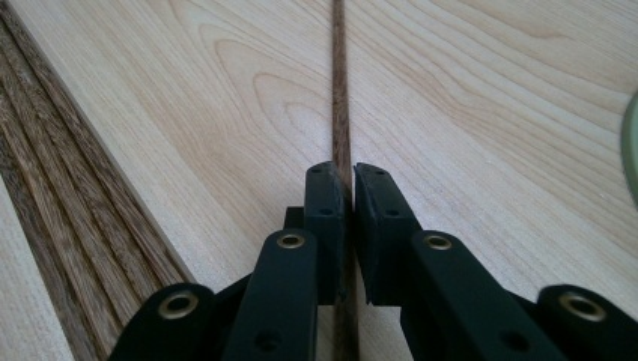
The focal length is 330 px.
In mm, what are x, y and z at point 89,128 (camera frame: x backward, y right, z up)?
(-128, -90, 20)

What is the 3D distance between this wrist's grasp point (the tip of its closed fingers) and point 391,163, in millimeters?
25

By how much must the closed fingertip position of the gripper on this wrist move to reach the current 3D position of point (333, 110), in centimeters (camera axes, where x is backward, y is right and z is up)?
(-2.1, -0.3, 3.5)

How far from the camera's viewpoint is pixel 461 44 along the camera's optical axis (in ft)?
0.504

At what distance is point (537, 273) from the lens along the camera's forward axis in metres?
0.104

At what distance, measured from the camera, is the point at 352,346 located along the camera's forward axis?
82 mm

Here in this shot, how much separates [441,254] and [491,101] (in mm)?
98

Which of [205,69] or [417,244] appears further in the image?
[205,69]

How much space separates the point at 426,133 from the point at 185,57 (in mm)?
111

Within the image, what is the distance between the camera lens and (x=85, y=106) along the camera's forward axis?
13.4 cm

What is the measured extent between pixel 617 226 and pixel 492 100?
63 millimetres

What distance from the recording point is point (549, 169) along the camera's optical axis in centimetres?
12.2

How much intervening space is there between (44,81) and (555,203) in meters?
0.206

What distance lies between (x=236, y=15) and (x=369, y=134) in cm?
9.4

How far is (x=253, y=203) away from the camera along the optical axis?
114 mm

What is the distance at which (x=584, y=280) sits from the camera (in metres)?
0.103

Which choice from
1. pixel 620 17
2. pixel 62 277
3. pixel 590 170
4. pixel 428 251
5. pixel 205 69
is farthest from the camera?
pixel 620 17

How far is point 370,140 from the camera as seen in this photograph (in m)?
0.127

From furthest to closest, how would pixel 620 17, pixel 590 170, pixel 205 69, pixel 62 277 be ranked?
pixel 620 17 → pixel 205 69 → pixel 590 170 → pixel 62 277

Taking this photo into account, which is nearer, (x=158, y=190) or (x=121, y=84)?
(x=158, y=190)

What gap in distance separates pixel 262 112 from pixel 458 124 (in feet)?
0.260

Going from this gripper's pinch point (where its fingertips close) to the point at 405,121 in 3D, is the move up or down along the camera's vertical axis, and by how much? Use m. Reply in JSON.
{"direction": "up", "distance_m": 0.030}

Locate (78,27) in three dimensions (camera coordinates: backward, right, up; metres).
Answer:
(-0.157, -0.116, 0.074)

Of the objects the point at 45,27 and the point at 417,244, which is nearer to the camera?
the point at 417,244

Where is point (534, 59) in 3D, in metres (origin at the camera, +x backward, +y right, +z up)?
(-0.150, 0.100, 0.056)

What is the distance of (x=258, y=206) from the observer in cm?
11.3

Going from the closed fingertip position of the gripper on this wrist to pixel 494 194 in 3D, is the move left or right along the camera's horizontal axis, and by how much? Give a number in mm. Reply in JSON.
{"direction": "right", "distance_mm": 54}
